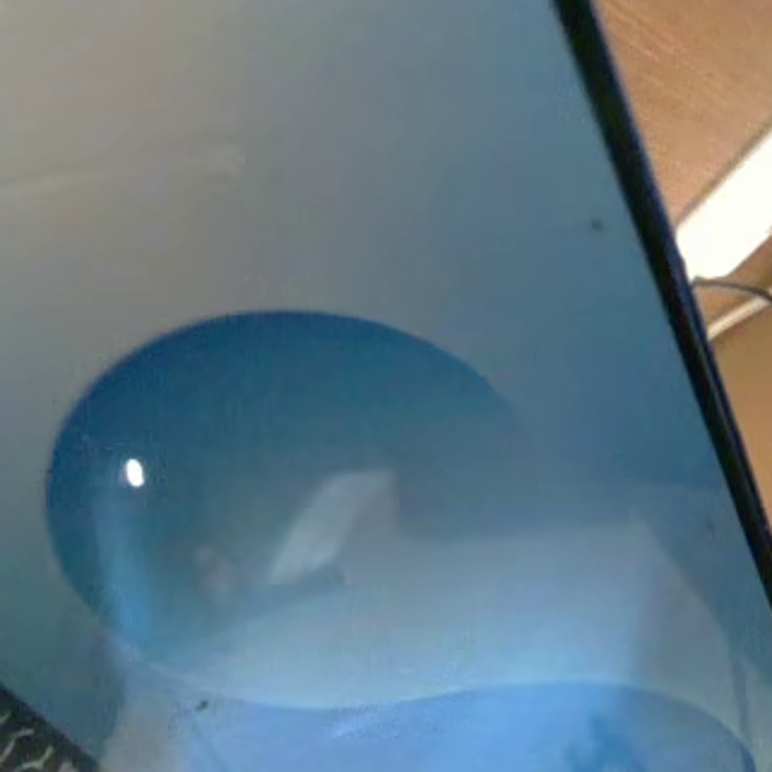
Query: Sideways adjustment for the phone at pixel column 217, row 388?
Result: Left: 2.1 cm
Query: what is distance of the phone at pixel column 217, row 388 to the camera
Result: 6.5 cm
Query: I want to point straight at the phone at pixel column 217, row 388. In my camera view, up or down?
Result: Up
